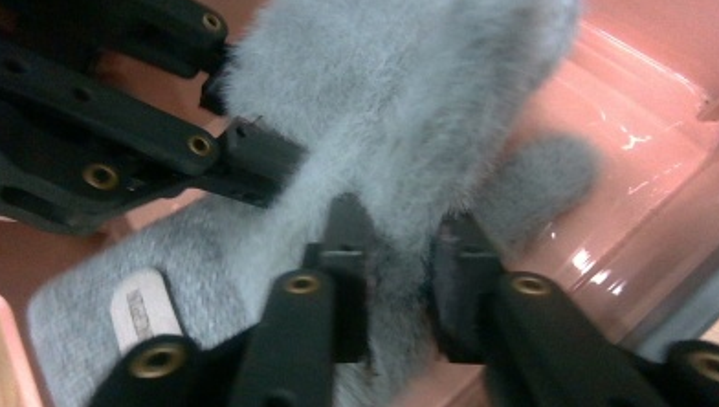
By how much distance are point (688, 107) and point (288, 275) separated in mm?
178

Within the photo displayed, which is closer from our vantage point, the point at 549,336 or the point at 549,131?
the point at 549,336

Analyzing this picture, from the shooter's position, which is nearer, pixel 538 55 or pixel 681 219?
pixel 538 55

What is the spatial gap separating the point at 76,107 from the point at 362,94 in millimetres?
65

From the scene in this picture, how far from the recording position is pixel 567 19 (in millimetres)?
122

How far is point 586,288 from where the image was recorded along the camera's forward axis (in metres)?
0.14

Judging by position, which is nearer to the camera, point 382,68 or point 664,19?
point 382,68

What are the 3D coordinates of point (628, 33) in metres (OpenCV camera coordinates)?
(0.115, -0.073, 0.171)

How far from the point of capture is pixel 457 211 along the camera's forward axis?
92mm

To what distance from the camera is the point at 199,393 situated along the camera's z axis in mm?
52

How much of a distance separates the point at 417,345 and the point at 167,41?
11.7 cm

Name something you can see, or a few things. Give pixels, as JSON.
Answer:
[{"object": "pale label", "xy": [138, 310]}]

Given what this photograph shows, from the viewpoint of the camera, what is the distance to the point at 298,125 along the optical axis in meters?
0.10

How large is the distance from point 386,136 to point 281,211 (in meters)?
0.03

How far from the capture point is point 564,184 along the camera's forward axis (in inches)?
5.43

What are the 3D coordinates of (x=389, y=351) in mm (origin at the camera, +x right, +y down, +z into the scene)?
(7, 35, 94)

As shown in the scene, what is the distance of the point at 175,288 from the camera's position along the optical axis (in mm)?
125

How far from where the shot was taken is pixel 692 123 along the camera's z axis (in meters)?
0.16
